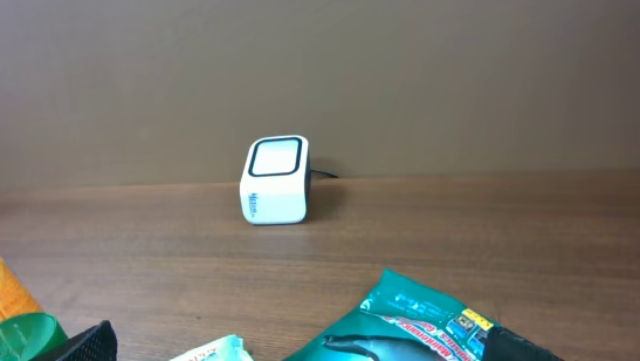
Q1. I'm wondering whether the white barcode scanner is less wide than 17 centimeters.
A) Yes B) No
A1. A

